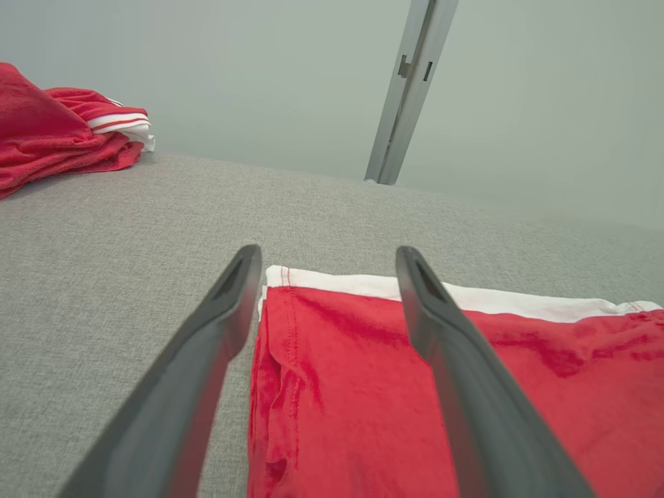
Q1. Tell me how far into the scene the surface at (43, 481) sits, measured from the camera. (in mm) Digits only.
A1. 141

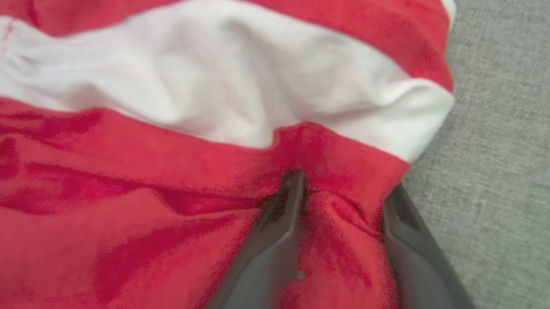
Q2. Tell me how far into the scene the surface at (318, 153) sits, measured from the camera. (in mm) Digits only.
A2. 90

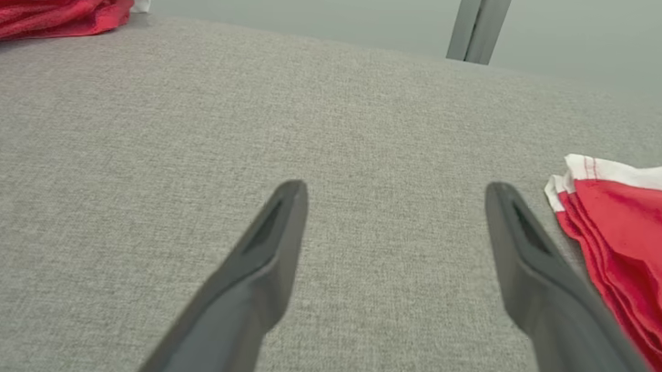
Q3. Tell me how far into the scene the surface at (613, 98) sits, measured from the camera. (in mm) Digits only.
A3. 382

